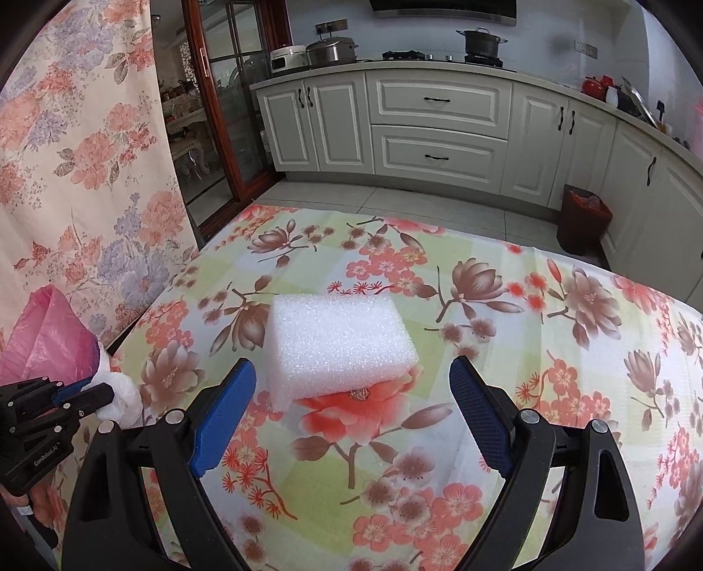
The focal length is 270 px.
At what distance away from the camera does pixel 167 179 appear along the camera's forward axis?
45.7 cm

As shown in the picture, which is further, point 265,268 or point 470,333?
point 265,268

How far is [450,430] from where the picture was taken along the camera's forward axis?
0.462 feet

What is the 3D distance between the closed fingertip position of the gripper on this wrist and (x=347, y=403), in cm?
4.9

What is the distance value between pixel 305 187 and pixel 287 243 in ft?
5.277

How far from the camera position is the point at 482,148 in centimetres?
112.1

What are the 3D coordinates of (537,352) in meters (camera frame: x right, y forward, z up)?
(0.136, 0.163, -0.046)

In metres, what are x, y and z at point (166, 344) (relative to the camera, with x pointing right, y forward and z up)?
(-0.178, 0.212, -0.052)

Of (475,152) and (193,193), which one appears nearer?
(475,152)

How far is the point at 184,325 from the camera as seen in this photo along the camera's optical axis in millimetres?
225

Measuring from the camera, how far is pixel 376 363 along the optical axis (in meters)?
0.147

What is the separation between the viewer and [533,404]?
0.455 feet

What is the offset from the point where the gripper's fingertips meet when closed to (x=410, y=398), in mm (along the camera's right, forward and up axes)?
(35, 30, -32)

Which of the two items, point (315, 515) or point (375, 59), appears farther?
point (375, 59)

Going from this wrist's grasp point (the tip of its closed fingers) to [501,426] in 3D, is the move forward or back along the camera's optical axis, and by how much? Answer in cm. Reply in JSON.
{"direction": "back", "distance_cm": 6.3}

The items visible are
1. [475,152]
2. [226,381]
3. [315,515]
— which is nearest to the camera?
[226,381]

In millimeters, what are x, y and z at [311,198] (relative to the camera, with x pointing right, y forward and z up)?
(-262, 1618, 573)

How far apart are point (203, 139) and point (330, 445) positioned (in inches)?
118.99

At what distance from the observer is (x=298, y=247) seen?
10.89 inches

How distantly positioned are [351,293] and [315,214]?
13.9 centimetres

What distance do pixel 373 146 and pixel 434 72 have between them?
56.6 cm

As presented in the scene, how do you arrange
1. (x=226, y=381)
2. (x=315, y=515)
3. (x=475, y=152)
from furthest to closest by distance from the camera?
1. (x=475, y=152)
2. (x=315, y=515)
3. (x=226, y=381)

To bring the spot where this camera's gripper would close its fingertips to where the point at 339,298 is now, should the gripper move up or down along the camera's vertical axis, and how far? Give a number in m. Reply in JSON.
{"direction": "up", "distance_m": 0.032}

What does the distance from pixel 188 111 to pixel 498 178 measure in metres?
3.079

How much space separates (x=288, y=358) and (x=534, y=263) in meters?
0.236

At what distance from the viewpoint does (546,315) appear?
0.182 meters

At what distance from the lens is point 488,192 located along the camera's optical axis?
1276mm
